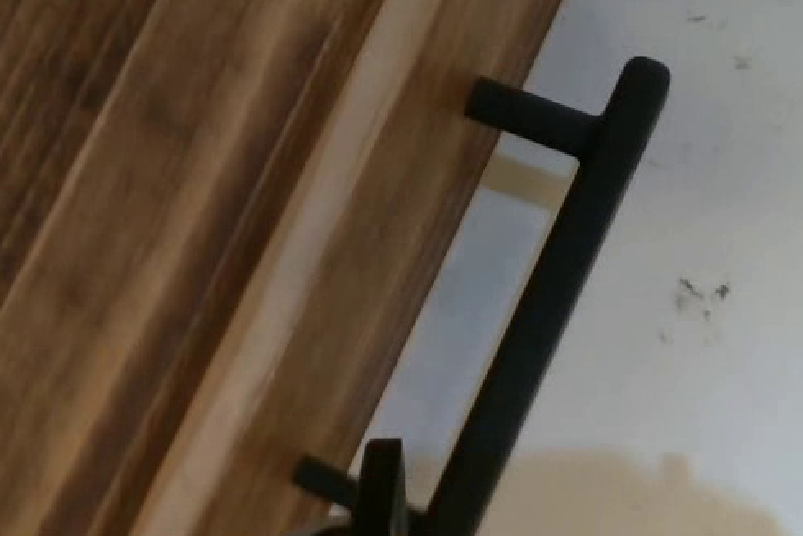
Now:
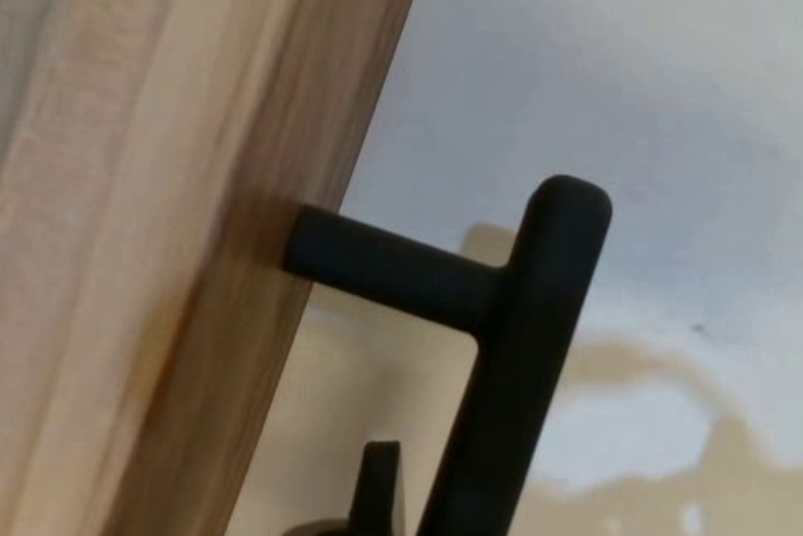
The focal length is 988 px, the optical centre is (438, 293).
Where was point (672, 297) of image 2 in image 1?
out of view
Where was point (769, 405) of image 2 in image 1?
out of view
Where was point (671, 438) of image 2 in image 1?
out of view
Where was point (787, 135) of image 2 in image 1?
out of view
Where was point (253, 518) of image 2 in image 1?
out of view
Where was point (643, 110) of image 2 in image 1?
out of view
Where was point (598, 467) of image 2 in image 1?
out of view
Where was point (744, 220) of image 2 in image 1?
out of view
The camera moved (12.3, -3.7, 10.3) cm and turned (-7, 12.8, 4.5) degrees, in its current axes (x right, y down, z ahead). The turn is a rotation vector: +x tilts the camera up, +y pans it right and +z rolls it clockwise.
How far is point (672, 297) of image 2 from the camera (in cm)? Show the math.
Match in image 1: out of view, so can't triangulate
Depth ~ 24.9 cm
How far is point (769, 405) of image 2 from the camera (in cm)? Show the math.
Match in image 1: out of view, so can't triangulate
Depth ~ 24.6 cm
